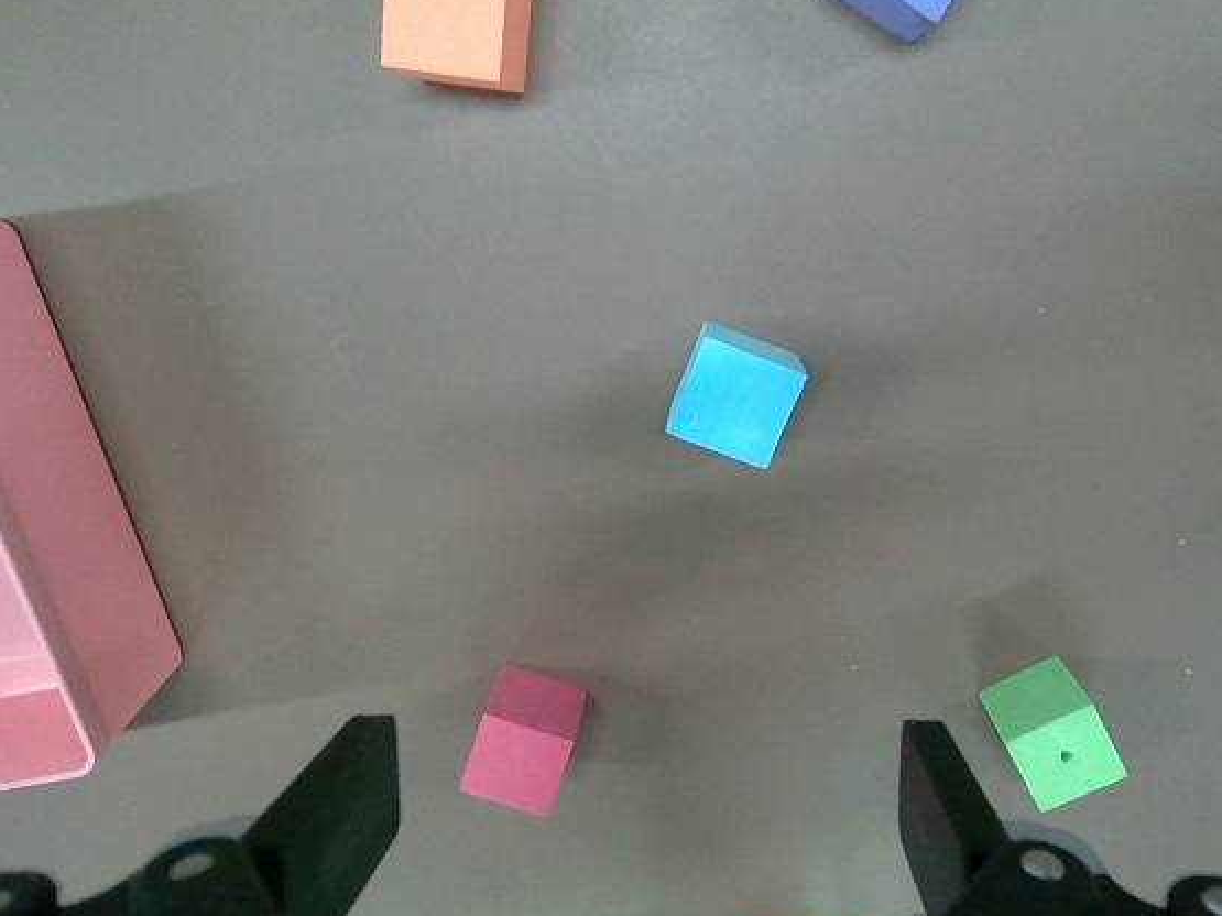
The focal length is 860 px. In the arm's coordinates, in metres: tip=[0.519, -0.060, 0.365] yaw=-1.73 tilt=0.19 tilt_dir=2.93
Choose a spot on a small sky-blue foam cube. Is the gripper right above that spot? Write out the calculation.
Small sky-blue foam cube: at (740, 384)
Going straight down, the gripper lands at: (692, 371)
Offset right in the picture ≈ 0.026 m
Offset up in the picture ≈ -0.007 m
Picture right, in the arm's axes = (cos(yaw), sin(yaw)) = (cos(-1.73), sin(-1.73)) = (-0.159, -0.987)
Picture up, in the arm's axes = (-sin(yaw), cos(yaw)) = (0.987, -0.159)
Move = offset right * picture right + offset up * picture up = 0.026 * (-0.159, -0.987) + (-0.007) * (0.987, -0.159) = (-0.011, -0.025) m
Goal = tip + move = (0.519, -0.060) + (-0.011, -0.025) = (0.508, -0.085) m
Distance to move = sqrt((-0.011)^2 + (-0.025)^2) = 0.027 m
Lined up (within 0.02 m)? 0.027 >= 0.02, so no
